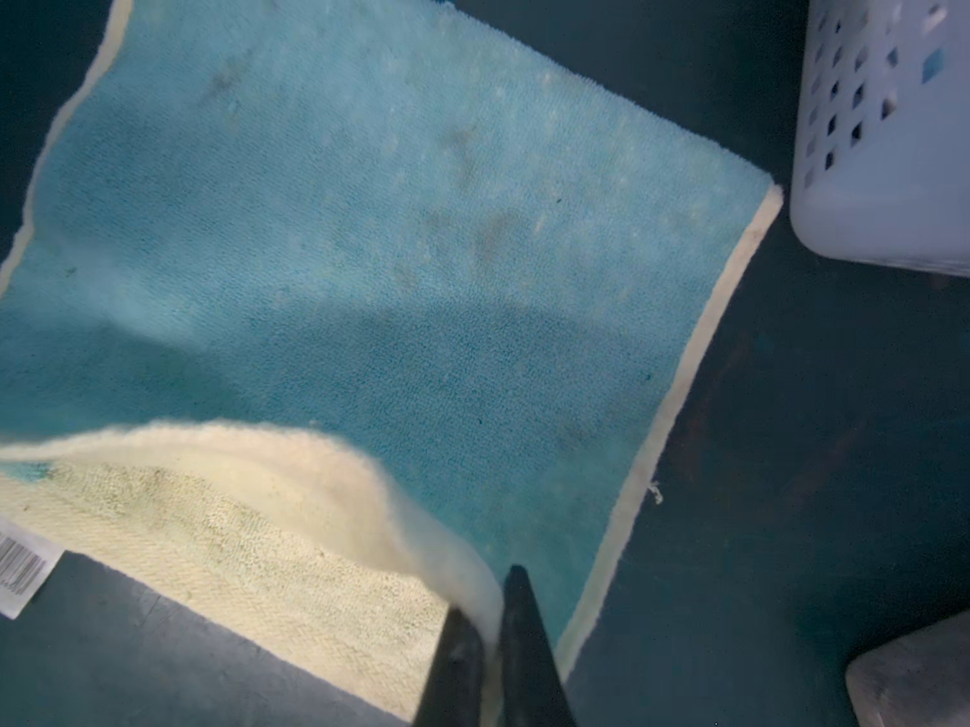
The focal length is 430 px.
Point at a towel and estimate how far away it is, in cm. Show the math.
Location: (315, 372)
Endpoints: (36, 165), (651, 476)
Size in the image = √((651 − 36)² + (476 − 165)²) = 689 px
True size ≈ 25.6 cm
Depth = focal length × true size / size in the image = 430 × 25.6 / 689 = 16.0 cm
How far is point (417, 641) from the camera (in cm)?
15.4
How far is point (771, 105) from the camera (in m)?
0.166
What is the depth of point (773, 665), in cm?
16.1
